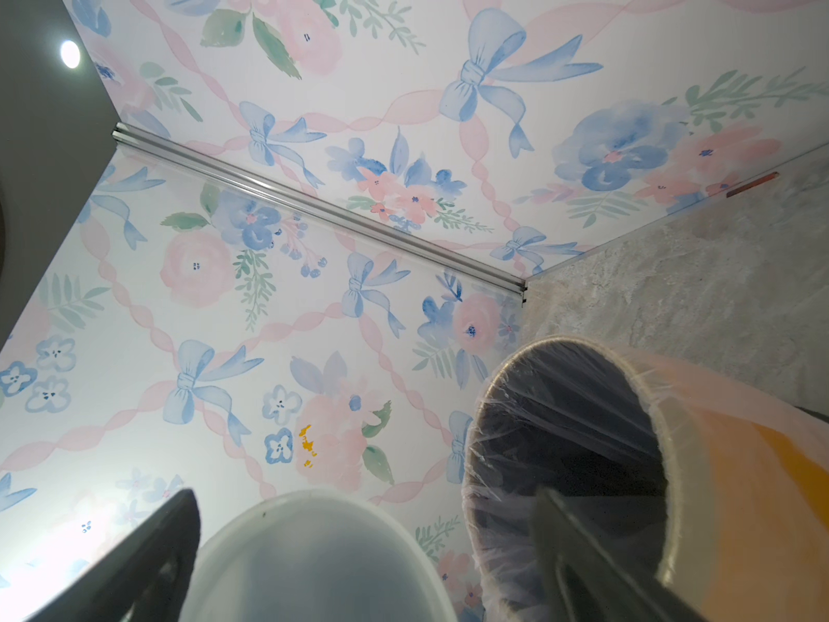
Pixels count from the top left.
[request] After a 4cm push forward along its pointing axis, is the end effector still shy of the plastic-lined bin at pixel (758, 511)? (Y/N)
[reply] Y
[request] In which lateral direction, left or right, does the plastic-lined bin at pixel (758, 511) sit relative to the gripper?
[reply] right
